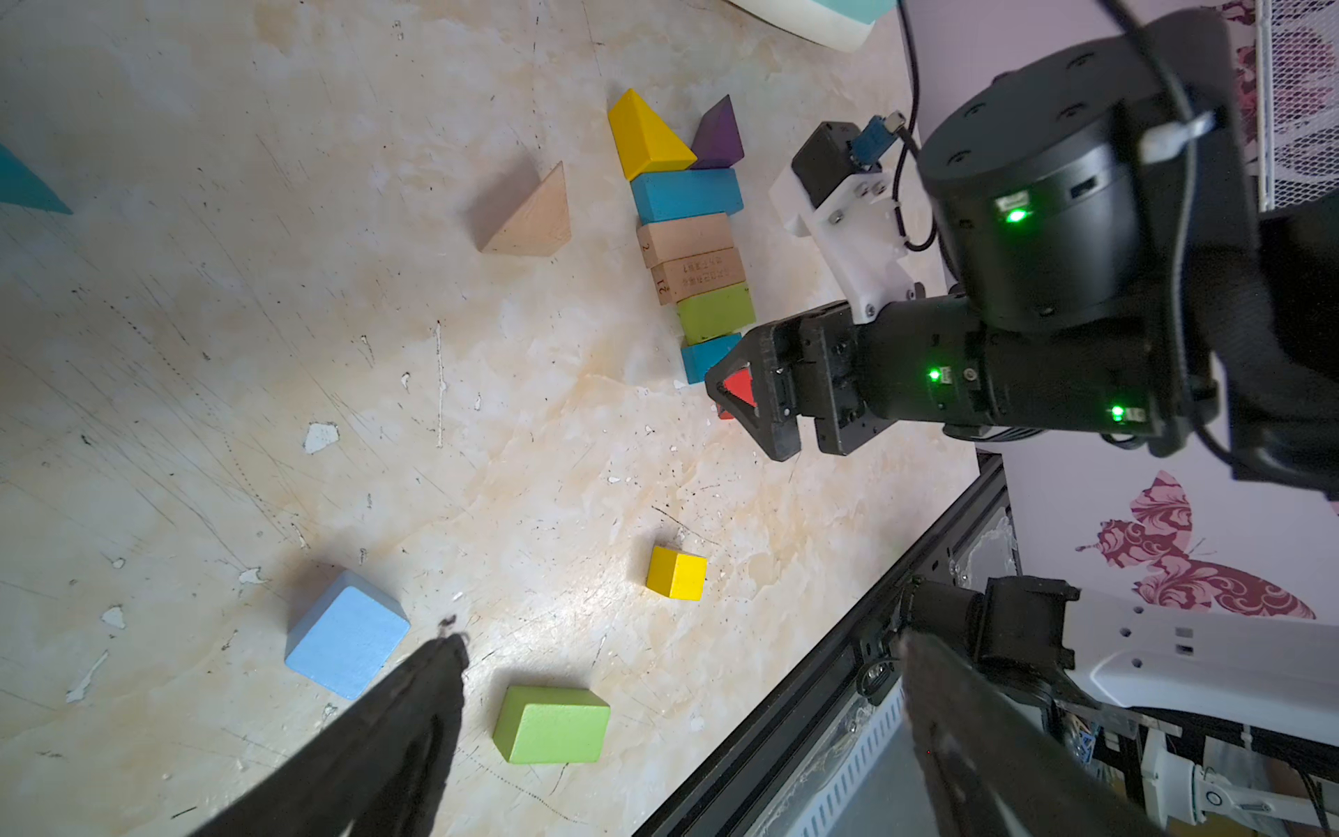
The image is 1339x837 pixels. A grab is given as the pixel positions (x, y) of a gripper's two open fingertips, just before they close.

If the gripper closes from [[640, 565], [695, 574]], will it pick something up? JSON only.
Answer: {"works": true}

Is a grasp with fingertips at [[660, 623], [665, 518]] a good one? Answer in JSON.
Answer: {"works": true}

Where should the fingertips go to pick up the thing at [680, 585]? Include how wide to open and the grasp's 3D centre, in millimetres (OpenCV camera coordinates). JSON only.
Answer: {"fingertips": [[662, 507], [679, 631]], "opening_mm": 75, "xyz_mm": [-2, 101, 301]}

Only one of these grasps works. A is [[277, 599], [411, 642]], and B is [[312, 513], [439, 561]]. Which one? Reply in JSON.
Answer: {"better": "A", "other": "misses"}

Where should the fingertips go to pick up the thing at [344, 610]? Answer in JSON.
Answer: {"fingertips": [[290, 585], [398, 656]]}

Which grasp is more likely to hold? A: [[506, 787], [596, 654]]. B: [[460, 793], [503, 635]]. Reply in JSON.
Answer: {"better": "A", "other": "slips"}

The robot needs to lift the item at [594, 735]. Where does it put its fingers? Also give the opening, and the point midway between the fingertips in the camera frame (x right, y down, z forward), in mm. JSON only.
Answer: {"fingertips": [[534, 771], [561, 665]], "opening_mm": 48, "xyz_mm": [-66, 156, 246]}

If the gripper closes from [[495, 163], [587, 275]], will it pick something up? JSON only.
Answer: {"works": true}

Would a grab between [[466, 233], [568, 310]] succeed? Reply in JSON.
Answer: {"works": false, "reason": "slips"}

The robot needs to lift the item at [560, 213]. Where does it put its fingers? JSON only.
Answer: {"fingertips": [[499, 194], [568, 267]]}

